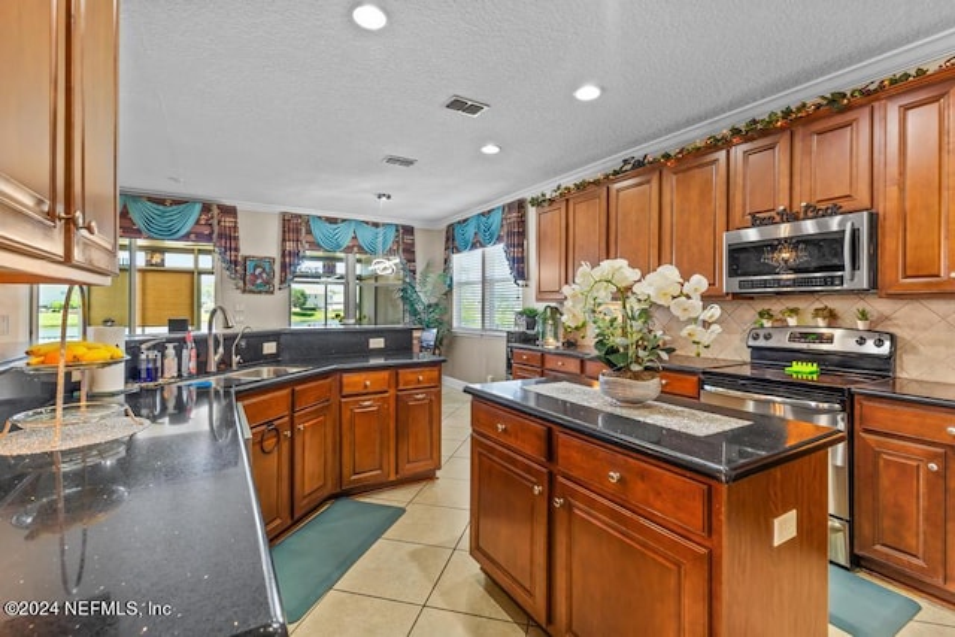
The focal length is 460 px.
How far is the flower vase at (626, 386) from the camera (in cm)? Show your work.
Edges: (598, 387), (661, 390)
Actual span: about 22.8 cm
Span in the image = sqrt((661 - 598)^2 + (390 - 387)^2) = 63 px
Distance from the camera = focal length * actual span / span in the image = 460 * 22.8 / 63 = 166.5 cm
